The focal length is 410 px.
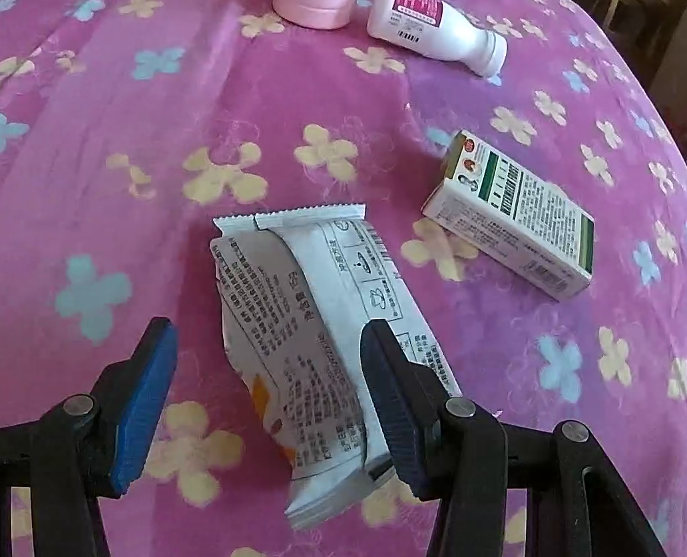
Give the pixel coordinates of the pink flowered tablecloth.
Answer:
[40,168]

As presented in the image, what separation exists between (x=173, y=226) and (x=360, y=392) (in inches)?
4.62

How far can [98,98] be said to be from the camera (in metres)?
0.199

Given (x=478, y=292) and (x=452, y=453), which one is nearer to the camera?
(x=452, y=453)

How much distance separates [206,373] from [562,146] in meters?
0.304

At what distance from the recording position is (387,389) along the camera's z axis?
0.324 ft

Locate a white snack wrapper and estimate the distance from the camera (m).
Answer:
(313,328), 0.134 m

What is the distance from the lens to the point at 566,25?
443 mm

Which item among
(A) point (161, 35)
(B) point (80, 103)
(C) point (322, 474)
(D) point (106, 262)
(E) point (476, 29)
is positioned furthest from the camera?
(E) point (476, 29)

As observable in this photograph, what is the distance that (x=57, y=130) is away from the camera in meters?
0.182

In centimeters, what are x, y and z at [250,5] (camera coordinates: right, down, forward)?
(-6.8, -22.1, 27.3)

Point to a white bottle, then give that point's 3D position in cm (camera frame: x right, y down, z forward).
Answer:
(433, 26), at (7.4, -17.9, 25.3)

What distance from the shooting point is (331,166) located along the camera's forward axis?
0.710 ft

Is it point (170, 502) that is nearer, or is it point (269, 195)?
point (170, 502)

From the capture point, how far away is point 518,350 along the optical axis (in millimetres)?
198

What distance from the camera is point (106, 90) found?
202 mm

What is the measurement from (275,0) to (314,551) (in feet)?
1.150

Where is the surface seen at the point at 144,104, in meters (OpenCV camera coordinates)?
(-0.115, -0.102, 0.205)

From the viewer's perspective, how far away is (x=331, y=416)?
123 mm

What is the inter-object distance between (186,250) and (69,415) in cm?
11.9
